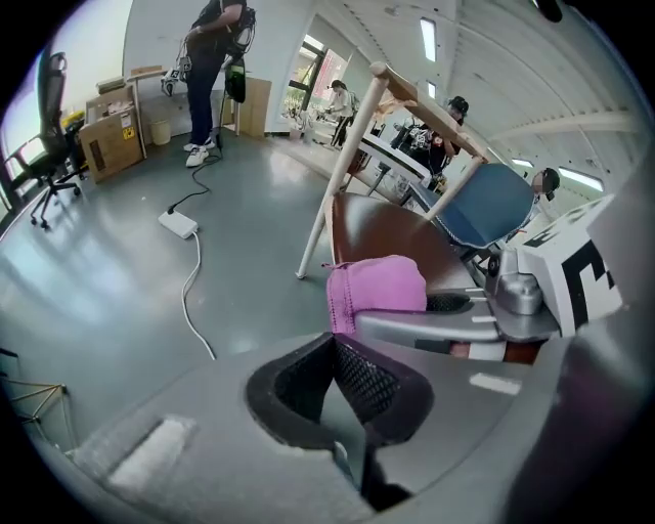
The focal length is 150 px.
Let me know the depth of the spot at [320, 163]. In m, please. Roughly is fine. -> about 2.00 meters
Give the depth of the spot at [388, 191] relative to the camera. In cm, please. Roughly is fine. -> about 128 centimeters
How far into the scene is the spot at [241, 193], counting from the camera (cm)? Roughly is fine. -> about 79 centimeters
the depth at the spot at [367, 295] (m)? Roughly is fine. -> about 0.13 meters
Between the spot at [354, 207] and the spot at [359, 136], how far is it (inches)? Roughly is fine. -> about 5 inches
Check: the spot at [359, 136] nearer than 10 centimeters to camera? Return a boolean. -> false
